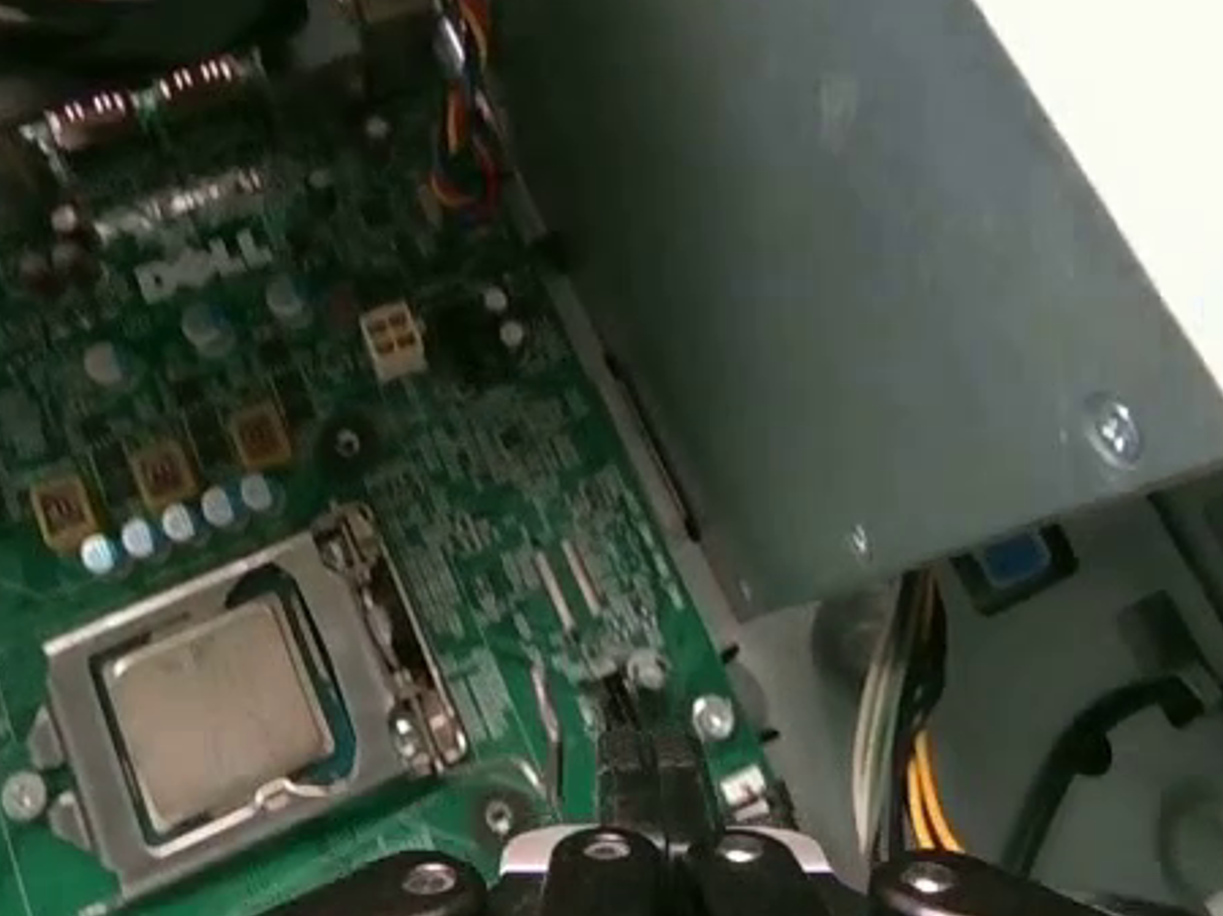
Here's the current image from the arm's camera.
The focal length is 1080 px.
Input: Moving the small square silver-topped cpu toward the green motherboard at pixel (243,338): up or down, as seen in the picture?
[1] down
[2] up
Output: 2
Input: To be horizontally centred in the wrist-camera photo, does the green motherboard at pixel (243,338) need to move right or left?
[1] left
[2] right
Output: 2
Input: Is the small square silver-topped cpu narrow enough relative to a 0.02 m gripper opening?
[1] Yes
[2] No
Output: 2
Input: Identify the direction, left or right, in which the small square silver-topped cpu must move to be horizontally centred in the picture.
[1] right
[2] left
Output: 1
